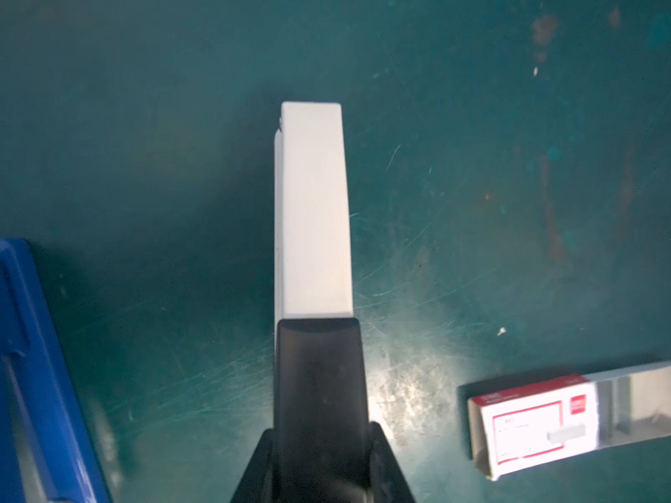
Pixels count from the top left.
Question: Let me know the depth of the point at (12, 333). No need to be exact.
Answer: 0.11 m

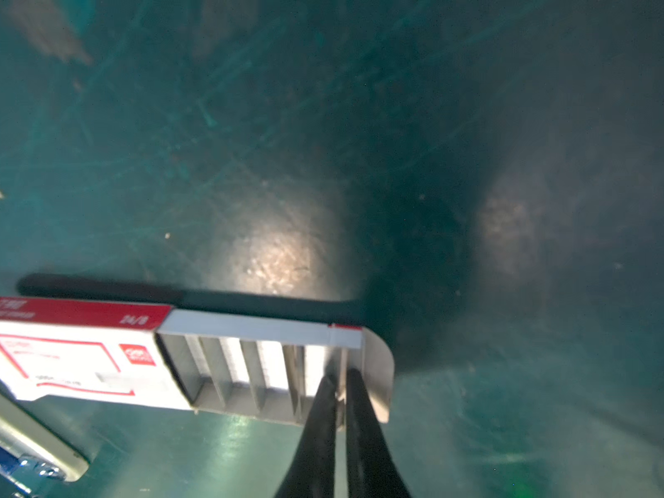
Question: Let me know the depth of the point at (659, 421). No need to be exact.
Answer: 0.08 m

